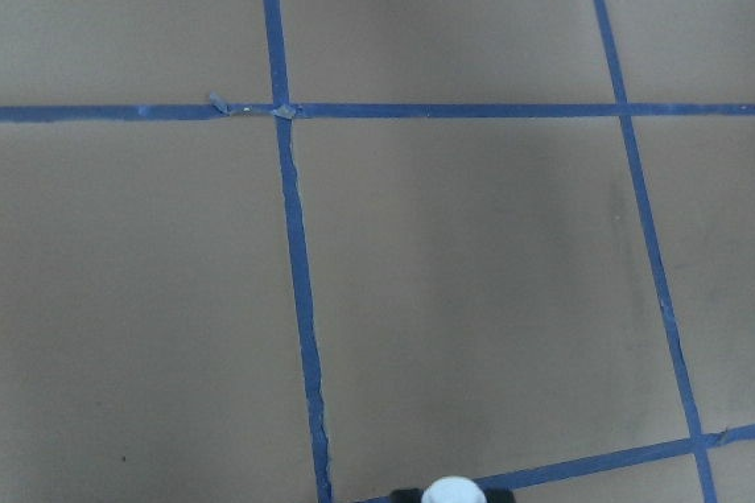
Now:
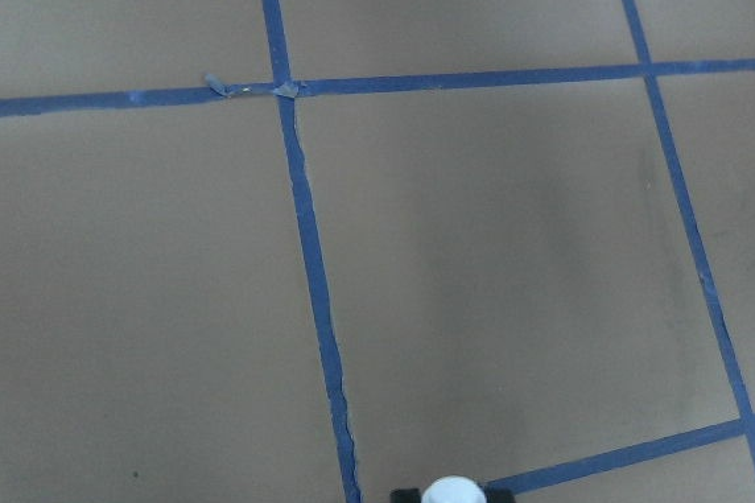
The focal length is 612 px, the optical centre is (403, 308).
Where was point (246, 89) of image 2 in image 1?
[246, 108]
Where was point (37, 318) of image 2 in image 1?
[41, 310]
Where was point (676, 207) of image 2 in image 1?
[642, 239]
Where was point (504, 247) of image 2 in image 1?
[479, 267]
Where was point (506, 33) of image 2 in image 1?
[492, 68]
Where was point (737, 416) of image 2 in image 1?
[687, 435]
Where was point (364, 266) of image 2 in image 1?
[348, 277]
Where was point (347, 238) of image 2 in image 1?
[333, 251]
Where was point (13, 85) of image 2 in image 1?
[31, 93]
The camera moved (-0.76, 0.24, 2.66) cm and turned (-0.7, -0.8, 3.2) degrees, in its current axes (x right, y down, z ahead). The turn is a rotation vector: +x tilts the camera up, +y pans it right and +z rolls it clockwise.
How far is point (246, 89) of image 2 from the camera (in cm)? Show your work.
In image 1: (246, 108)
Lens distortion: small
Without the rotation = (246, 108) rotated by (0.7, 0.8, -3.2) degrees = (243, 109)
Parallax in y = 109 − 89 = 20 px
Pixels from centre = 109 − 308 = -199 px
Depth = (focal length × move down − pixels from centre × move ahead) / parallax = (612 × 0.24 − (-199) × 2.66) / 20 = (146.88 − (-529.34)) / 20 = 676.22 / 20 = 33.8 cm
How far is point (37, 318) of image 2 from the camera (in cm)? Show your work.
In image 1: (41, 310)
Lens distortion: small
Without the rotation = (41, 310) rotated by (0.7, 0.8, -3.2) degrees = (53, 322)
Parallax in x = 53 − 37 = 16 px
Pixels from centre = 53 − 403 = -350 px
Depth = (focal length × move right − pixels from centre × move ahead) / parallax = (612 × (-0.76) − (-350) × 2.66) / 16 = (-465.12 − (-931)) / 16 = 465.88 / 16 = 29.1 cm
